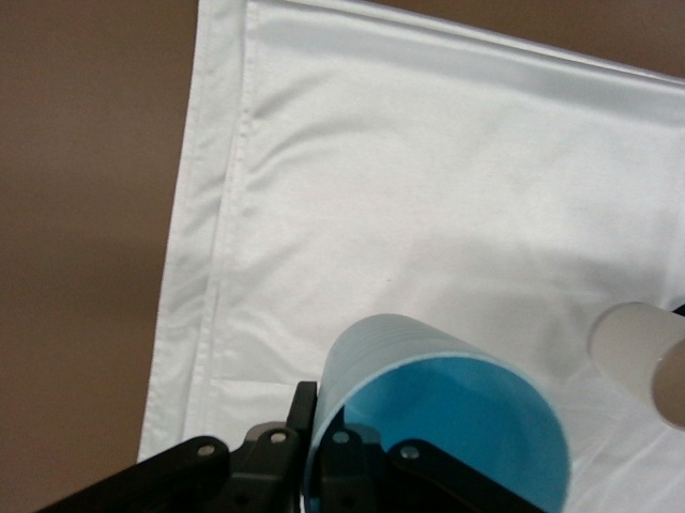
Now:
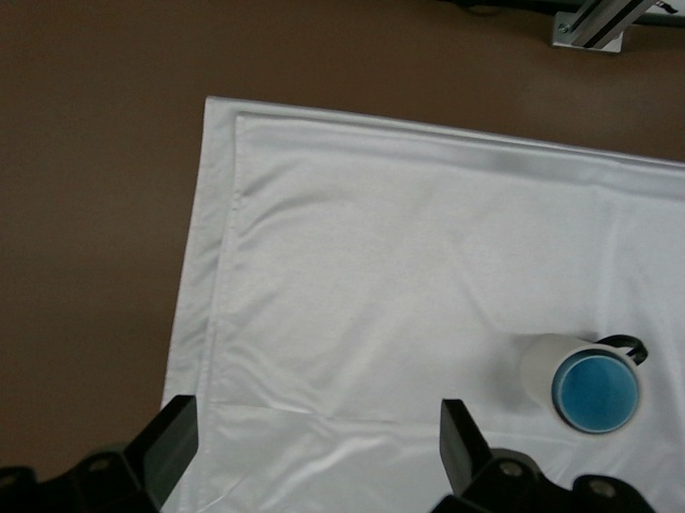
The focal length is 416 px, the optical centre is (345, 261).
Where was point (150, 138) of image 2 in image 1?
[118, 25]
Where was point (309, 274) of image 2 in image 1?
[339, 224]
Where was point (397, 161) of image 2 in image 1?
[457, 83]
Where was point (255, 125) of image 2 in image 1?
[271, 18]
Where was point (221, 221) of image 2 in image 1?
[223, 151]
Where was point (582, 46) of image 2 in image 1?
out of view
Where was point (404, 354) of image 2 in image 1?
[447, 322]
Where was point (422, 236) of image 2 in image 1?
[479, 182]
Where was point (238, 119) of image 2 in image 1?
[249, 5]
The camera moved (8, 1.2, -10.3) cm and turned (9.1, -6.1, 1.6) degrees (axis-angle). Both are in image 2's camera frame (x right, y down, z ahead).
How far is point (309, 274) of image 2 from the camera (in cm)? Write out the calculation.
Match in image 1: (339, 224)
Lens distortion: small
Without the rotation = (339, 224) rotated by (-9.1, 6.1, -1.6) degrees = (383, 290)
Disparity in x = 383 − 309 = 74 px
Pixels from centre = 383 − 345 = 38 px
Depth = (focal length × move right − pixels from centre × move ahead) ÷ disparity = (416 × 8 − 38 × (-10.3)) ÷ 74 = (3328 − (-391.4)) ÷ 74 = 3719.4 ÷ 74 = 50.3 cm
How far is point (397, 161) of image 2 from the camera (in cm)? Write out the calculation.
Match in image 1: (457, 83)
Lens distortion: small
Without the rotation = (457, 83) rotated by (-9.1, 6.1, -1.6) degrees = (495, 149)
Disparity in x = 495 − 397 = 98 px
Pixels from centre = 495 − 345 = 150 px
Depth = (focal length × move right − pixels from centre × move ahead) ÷ disparity = (416 × 8 − 150 × (-10.3)) ÷ 98 = (3328 − (-1545)) ÷ 98 = 4873 ÷ 98 = 49.7 cm
